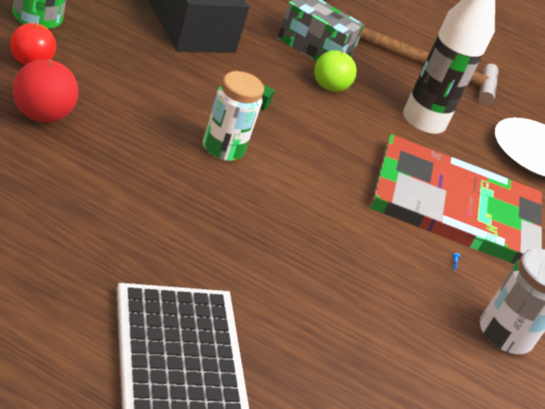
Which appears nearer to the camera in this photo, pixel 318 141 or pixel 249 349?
pixel 249 349

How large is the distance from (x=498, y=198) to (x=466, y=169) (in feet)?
0.232

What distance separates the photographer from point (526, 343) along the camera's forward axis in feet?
3.692

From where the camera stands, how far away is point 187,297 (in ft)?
3.399

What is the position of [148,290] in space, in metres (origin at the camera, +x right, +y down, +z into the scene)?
(-0.139, 0.096, 1.028)

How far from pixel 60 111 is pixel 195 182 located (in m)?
0.199

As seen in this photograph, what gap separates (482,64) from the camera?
1.720 meters

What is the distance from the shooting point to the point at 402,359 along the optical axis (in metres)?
1.083

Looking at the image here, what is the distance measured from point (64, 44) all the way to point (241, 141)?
33.6 cm

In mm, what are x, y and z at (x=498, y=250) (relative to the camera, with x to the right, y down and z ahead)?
(315, 64, 1275)

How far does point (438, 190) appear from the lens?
1.326m

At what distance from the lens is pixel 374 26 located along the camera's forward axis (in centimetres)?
171.0

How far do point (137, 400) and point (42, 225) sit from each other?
0.277m

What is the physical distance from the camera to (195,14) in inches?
55.65

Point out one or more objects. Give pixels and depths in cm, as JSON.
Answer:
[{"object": "jar", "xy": [233, 116], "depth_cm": 121.9}]

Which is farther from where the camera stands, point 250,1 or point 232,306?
point 250,1

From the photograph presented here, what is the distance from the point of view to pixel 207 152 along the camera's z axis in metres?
1.278
